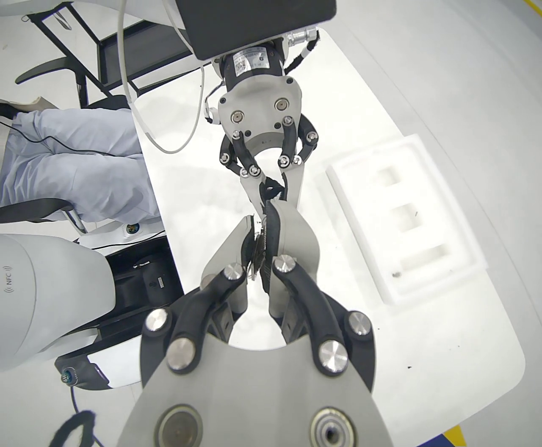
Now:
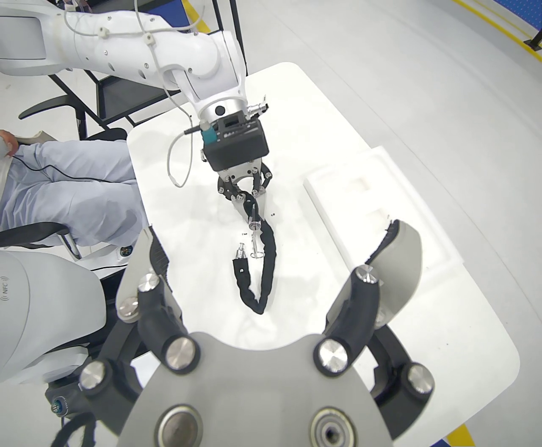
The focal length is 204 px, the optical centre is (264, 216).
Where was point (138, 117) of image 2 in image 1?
[142, 82]
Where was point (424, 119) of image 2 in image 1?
[450, 102]
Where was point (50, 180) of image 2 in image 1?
[51, 152]
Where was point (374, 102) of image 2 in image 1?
[398, 79]
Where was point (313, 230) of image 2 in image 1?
[334, 222]
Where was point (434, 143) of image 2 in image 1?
[458, 129]
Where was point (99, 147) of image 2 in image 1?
[102, 117]
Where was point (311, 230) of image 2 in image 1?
[331, 222]
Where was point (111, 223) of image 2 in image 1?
[116, 200]
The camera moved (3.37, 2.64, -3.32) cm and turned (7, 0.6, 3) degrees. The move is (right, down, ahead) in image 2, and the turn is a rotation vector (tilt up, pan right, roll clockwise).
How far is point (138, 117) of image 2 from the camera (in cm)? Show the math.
Same point in image 1: (142, 82)
Lens distortion: too large to triangulate
Depth by eye ≈ 142.0 cm
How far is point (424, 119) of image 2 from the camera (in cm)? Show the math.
Same point in image 1: (450, 102)
Lens distortion: too large to triangulate
Depth by eye ≈ 122.9 cm
